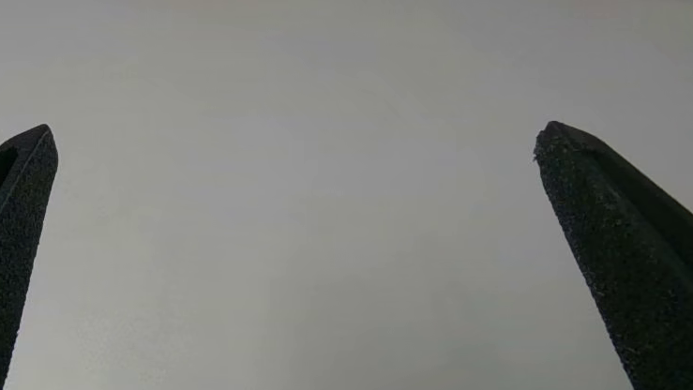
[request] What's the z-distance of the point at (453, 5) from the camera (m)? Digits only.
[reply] 0.43
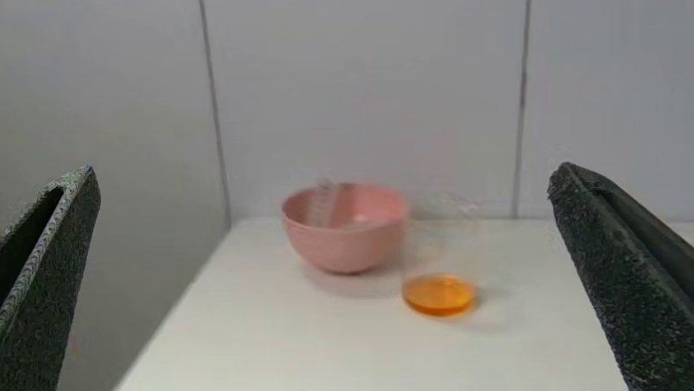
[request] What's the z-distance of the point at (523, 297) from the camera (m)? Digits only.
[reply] 0.60
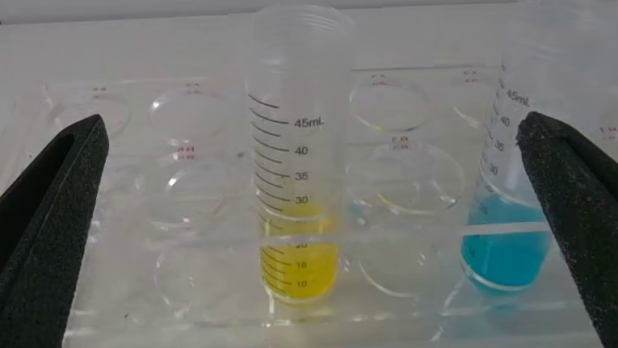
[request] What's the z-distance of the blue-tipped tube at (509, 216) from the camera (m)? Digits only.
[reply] 0.18
